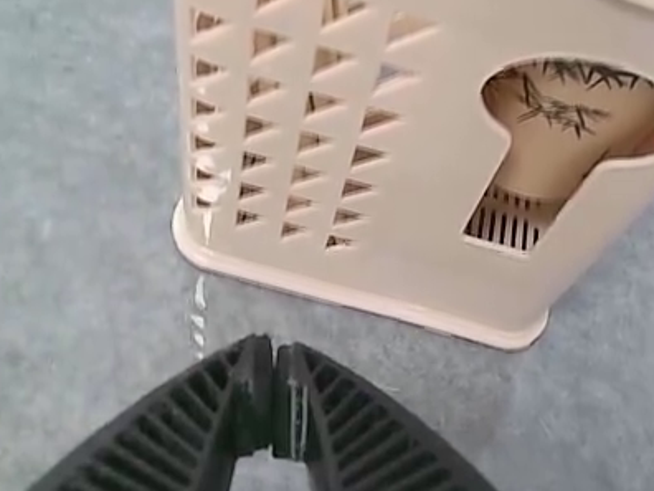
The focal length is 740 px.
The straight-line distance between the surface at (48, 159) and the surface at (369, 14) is 173 mm.
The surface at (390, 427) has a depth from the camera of 108 mm.
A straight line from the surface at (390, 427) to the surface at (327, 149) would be 113 mm long.
